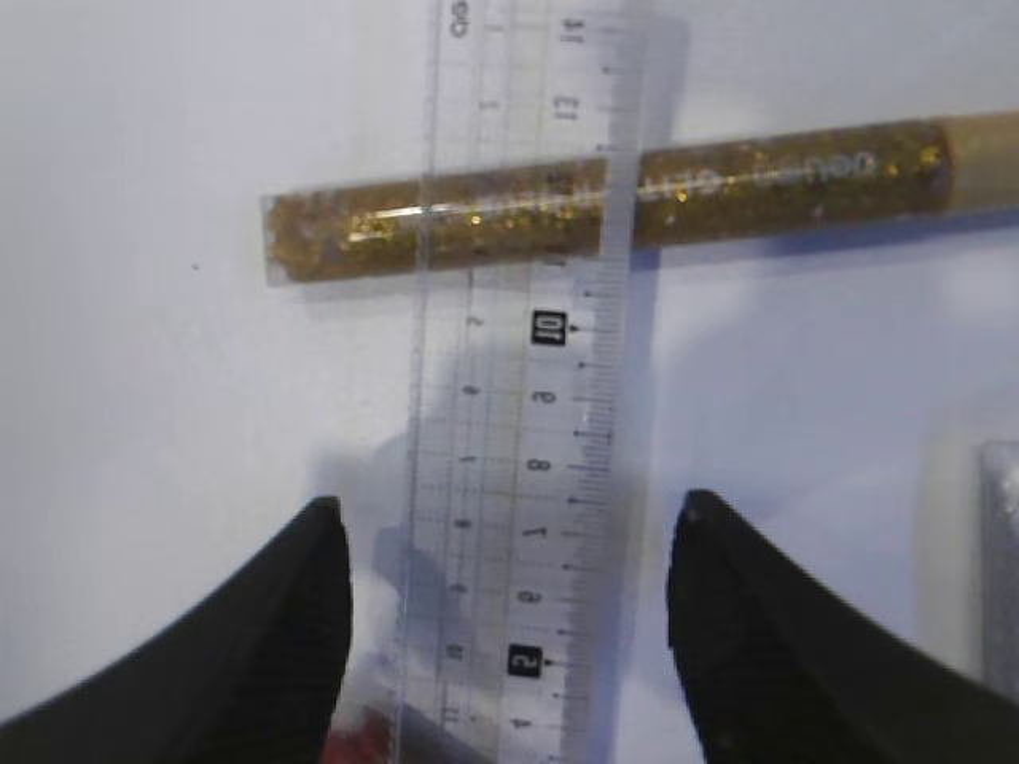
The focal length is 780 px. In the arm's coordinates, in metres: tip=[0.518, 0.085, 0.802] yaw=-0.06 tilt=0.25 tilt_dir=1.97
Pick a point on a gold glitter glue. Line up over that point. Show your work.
Gold glitter glue: at (604, 217)
Spot straight below the gripper: (505, 515)
Gap right in the picture ~ 0.013 m
Gap up in the picture ~ 0.046 m
Picture right, in the arm's axes = (cos(yaw), sin(yaw)) = (cos(-0.06), sin(-0.06)) = (0.998, -0.060)
Picture up, in the arm's axes = (-sin(yaw), cos(yaw)) = (0.060, 0.998)
Move = gap right * picture right + gap up * picture up = 0.013 * (0.998, -0.060) + 0.046 * (0.060, 0.998) = (0.016, 0.045) m
Goal = tip + move = (0.518, 0.085) + (0.016, 0.045) = (0.534, 0.130) m
Distance to move = sqrt(0.016**2 + 0.045**2) = 0.048 m
Lined up to begin with (within 0.02 m)? 0.048 >= 0.02, so no
